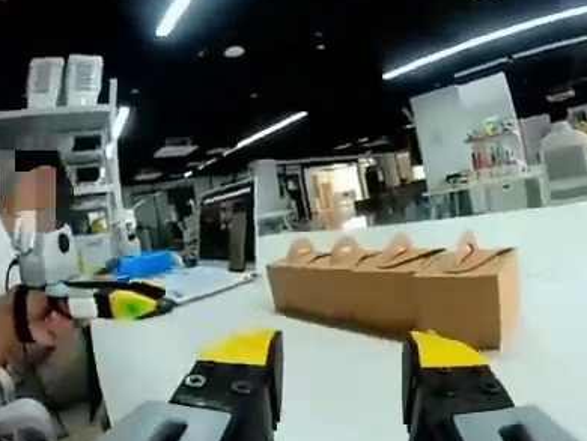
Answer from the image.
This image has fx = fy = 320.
depth to the spot at pixel (389, 69) = 3.94 m
proximity winner the spot at pixel (128, 24) vs the spot at pixel (374, 405) = the spot at pixel (374, 405)
the spot at pixel (554, 405) or the spot at pixel (95, 62) nearer camera = the spot at pixel (554, 405)
the spot at pixel (357, 276) camera depth = 0.40 m
true distance the spot at pixel (389, 69) to the spot at pixel (128, 24) = 3.40 m
estimated depth of the spot at pixel (304, 163) = 5.35 m
real distance the spot at pixel (304, 163) to the spot at pixel (554, 405) = 5.32 m
